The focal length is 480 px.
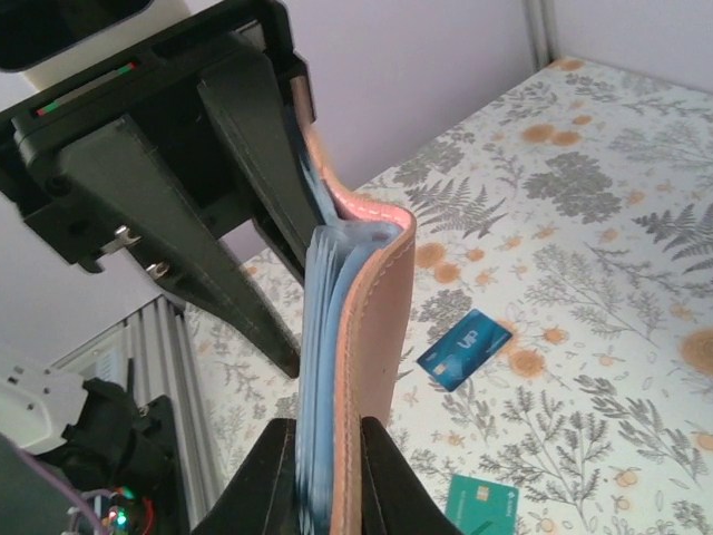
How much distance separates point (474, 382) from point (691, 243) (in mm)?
244

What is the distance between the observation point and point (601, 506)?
0.361m

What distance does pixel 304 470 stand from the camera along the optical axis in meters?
0.068

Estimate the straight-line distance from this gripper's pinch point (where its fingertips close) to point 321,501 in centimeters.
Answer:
2.8

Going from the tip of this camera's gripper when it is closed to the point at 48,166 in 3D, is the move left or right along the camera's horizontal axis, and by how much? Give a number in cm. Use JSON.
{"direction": "left", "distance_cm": 7.6}

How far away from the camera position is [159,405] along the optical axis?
1.925 ft

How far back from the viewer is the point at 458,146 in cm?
71.6

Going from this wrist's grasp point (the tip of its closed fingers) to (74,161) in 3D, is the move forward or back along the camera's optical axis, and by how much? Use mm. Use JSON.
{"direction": "forward", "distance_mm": 20}

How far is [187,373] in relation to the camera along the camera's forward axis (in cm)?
63.0

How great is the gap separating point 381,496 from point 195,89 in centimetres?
11.6

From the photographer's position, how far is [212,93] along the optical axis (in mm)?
125

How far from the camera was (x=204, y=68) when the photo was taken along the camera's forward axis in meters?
0.127

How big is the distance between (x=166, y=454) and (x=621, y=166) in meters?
0.613

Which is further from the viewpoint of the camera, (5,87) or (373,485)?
(5,87)

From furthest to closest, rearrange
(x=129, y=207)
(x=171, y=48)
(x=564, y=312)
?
(x=564, y=312), (x=171, y=48), (x=129, y=207)

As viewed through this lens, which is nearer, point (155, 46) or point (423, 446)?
point (155, 46)

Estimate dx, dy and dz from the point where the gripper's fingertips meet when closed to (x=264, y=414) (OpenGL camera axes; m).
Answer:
(-0.099, -0.130, -0.435)

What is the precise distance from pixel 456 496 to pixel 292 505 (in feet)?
1.220

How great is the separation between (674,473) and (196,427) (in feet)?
1.531

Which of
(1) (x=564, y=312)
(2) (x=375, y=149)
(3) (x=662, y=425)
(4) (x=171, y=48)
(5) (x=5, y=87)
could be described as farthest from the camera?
(2) (x=375, y=149)

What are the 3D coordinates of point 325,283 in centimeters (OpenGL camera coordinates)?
(-0.6, -0.3, -8.6)

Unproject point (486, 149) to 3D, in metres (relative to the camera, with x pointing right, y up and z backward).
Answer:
(0.180, 0.164, -0.685)

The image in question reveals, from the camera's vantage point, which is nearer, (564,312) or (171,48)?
(171,48)

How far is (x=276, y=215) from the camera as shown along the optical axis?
4.81 inches

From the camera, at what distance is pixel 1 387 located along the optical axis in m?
0.364

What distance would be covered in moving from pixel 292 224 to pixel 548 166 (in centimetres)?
56.7

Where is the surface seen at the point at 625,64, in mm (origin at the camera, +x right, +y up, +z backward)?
(365, 277, -679)
